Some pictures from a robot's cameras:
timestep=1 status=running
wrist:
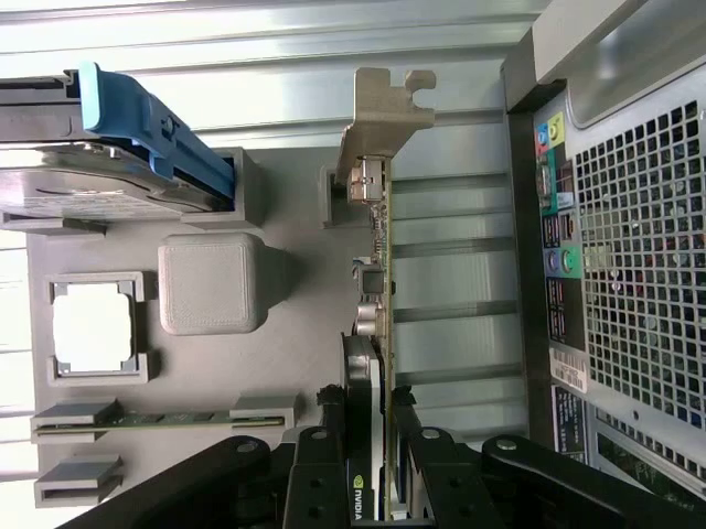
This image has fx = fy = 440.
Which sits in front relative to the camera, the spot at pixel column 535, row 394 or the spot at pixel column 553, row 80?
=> The spot at pixel column 553, row 80 is nearer.
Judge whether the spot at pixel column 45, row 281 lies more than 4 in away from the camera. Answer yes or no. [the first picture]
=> yes
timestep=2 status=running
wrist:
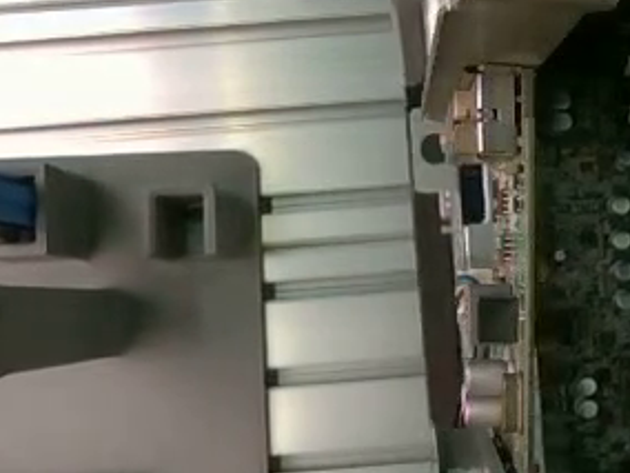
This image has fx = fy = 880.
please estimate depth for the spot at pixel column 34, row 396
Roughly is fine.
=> It's roughly 16 in from the lens.
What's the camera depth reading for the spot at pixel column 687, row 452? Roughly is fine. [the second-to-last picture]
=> Approximately 6 in.
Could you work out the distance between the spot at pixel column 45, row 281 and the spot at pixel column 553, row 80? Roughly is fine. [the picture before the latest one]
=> 12 in or so.
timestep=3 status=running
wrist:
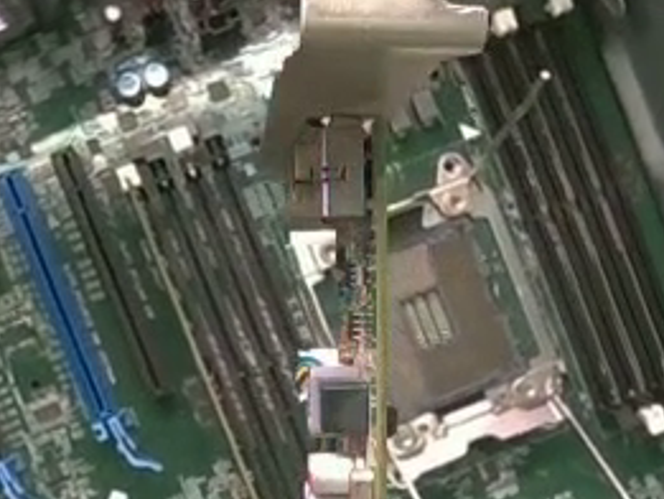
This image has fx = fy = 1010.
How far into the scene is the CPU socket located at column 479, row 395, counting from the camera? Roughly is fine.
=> Maybe 14 in.
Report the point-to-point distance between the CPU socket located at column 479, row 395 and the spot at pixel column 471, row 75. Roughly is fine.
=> ~4 in
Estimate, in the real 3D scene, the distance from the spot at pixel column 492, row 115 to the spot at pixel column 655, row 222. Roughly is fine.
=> ~3 in
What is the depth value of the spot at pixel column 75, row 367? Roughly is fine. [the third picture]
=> The spot at pixel column 75, row 367 sits about 13 in away.
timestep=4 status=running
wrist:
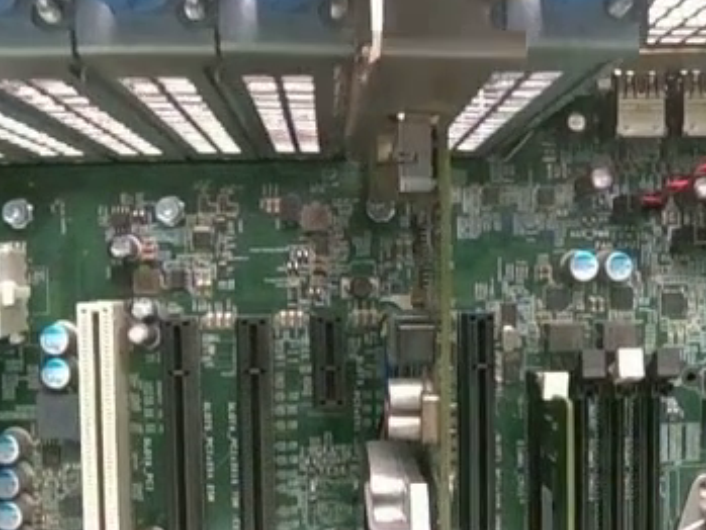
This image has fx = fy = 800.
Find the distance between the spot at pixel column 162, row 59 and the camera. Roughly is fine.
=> Close to 5 in.
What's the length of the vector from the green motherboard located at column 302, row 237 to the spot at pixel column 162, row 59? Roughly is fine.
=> About 4 in apart.
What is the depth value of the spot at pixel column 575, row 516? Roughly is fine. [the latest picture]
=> That's 9 in.
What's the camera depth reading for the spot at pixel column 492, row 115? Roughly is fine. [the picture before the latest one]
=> Somewhere near 14 in.
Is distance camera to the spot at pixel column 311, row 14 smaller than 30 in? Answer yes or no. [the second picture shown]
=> yes
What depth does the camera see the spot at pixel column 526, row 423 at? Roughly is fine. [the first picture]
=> Its depth is about 11 in.
